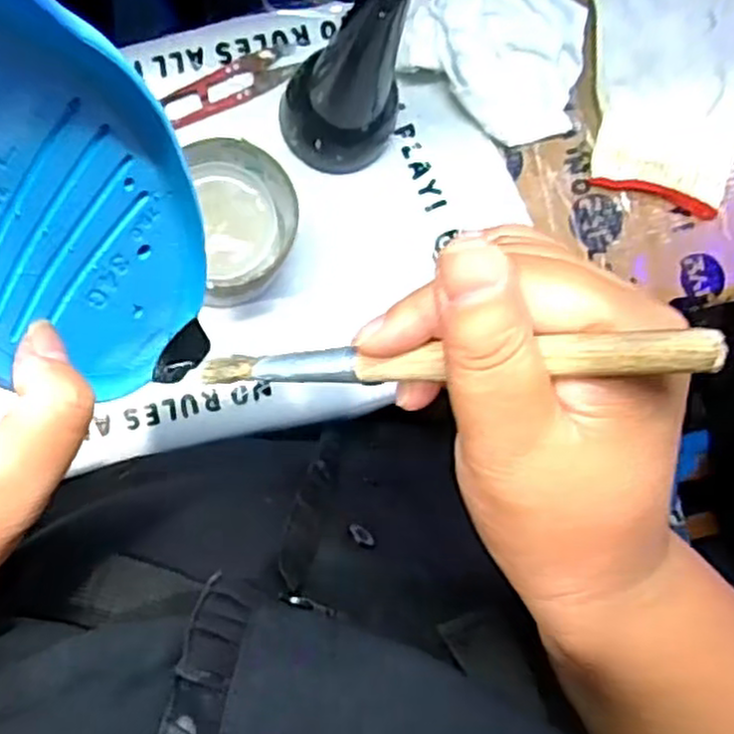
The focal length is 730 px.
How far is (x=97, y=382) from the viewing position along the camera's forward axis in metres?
0.237

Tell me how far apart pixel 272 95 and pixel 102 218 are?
0.933ft

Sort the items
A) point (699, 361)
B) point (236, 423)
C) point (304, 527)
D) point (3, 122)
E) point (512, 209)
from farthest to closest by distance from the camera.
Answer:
point (512, 209), point (236, 423), point (304, 527), point (699, 361), point (3, 122)

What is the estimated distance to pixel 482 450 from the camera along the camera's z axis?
7.87 inches

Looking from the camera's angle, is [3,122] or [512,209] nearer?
[3,122]

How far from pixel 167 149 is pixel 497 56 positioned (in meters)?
0.353

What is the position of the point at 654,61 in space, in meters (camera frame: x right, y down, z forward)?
(0.172, -0.189, 0.517)

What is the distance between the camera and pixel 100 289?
0.219 meters

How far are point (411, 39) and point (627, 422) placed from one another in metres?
0.331

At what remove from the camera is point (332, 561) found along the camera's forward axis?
28.0 cm

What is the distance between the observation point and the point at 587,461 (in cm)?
20.1

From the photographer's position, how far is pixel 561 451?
0.651 ft

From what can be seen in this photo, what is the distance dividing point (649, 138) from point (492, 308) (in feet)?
1.221

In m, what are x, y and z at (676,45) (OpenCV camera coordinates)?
(0.185, -0.198, 0.519)

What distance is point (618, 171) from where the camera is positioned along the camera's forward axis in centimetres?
50.2

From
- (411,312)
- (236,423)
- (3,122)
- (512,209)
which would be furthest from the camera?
(512,209)

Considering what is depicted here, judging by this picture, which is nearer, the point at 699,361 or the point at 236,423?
the point at 699,361

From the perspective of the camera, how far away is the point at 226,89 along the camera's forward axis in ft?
1.479

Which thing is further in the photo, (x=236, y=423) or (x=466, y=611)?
(x=236, y=423)

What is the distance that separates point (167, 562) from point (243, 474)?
0.225ft

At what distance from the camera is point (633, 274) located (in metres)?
0.509

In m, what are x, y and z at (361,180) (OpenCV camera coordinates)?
(-0.007, -0.115, 0.472)

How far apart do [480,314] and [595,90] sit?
1.230 ft
